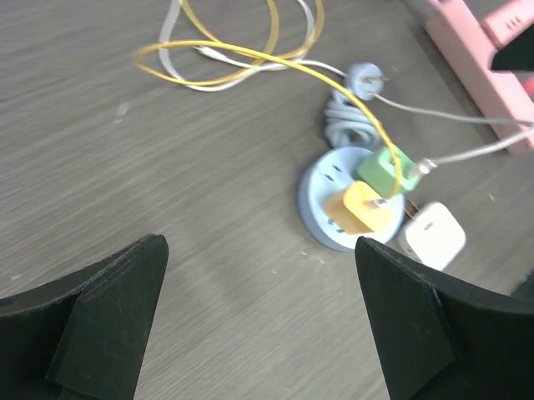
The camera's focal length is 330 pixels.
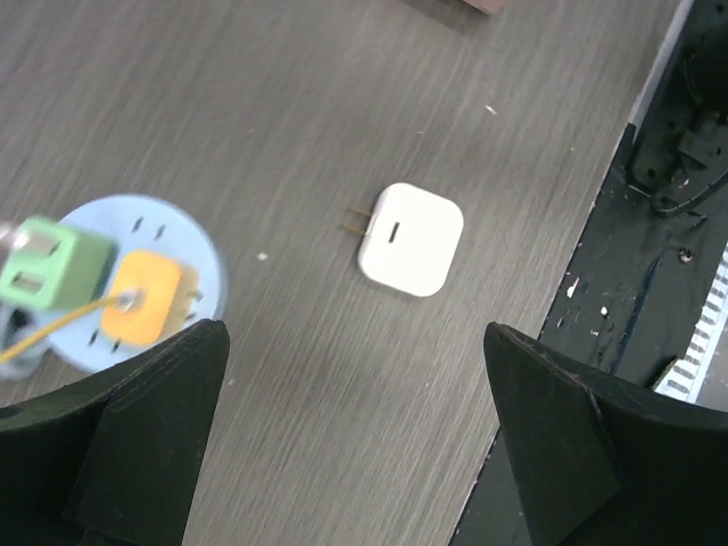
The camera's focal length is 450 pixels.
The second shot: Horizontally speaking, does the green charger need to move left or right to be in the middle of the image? right
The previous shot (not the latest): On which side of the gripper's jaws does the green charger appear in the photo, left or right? right
